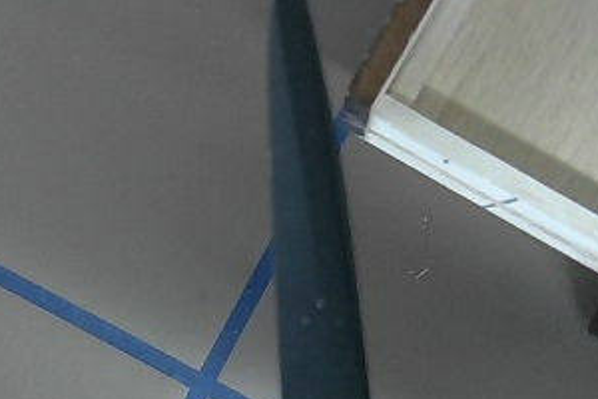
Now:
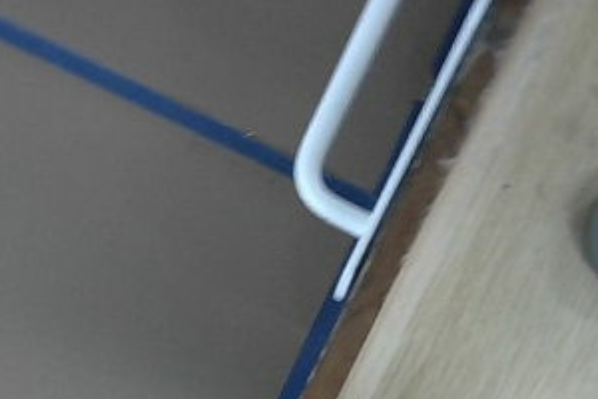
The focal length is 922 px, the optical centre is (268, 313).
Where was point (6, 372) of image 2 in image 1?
[63, 106]
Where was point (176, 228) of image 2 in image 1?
out of view
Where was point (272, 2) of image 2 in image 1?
out of view
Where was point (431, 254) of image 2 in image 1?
out of view
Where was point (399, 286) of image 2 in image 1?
out of view
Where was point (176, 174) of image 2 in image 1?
out of view
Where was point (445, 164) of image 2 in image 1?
out of view
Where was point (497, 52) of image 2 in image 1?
out of view
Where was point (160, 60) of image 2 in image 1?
out of view
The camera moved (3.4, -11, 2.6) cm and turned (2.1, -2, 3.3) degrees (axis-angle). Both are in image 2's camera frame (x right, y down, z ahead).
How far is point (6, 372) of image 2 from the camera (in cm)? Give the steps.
Same point in image 1: (63, 106)
Lens distortion: small
With the camera's turn undone = (63, 106) rotated by (-2.1, 2, -3.3) degrees = (87, 154)
Disparity in y = 154 - 372 = -218 px
Pixels from centre = 154 - 313 = -159 px
Depth = (focal length * move down - pixels from centre * move ahead) / disparity = (922 * (-11) - (-159) * 2.6) / (-218) = (-10142 - (-413.4)) / (-218) = -9728.6 / (-218) = 44.6 cm
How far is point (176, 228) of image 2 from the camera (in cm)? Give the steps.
Same point in image 1: out of view, so can't triangulate
Depth by eye ≈ 44.2 cm
